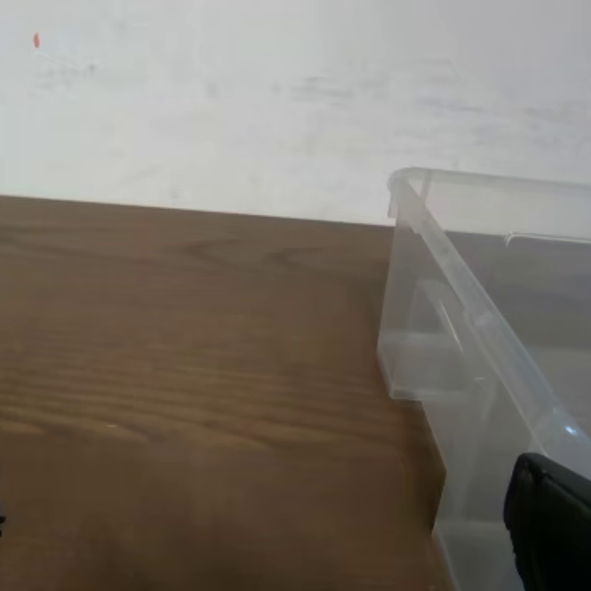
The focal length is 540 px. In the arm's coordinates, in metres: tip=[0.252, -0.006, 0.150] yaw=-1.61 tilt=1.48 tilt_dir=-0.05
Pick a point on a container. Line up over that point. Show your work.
Container: pixel (572, 342)
Going straight down, the gripper lands: below the picture
Error right in the picture ~ 0.276 m
Error up in the picture ~ 0.277 m
Picture right, in the arm's axes = (cos(yaw), sin(yaw)) = (cos(-1.61), sin(-1.61)) = (-0.039, -0.999)
Picture up, in the arm's axes = (-sin(yaw), cos(yaw)) = (0.999, -0.039)
Move = error right * picture right + error up * picture up = 0.276 * (-0.039, -0.999) + 0.277 * (0.999, -0.039) = (0.266, -0.287) m
Target = tip + move = (0.252, -0.006) + (0.266, -0.287) = (0.518, -0.293) m
Distance to move = sqrt(0.266**2 + (-0.287)**2) = 0.391 m
Lined up to begin with (within 0.02 m)? 0.391 >= 0.02, so no
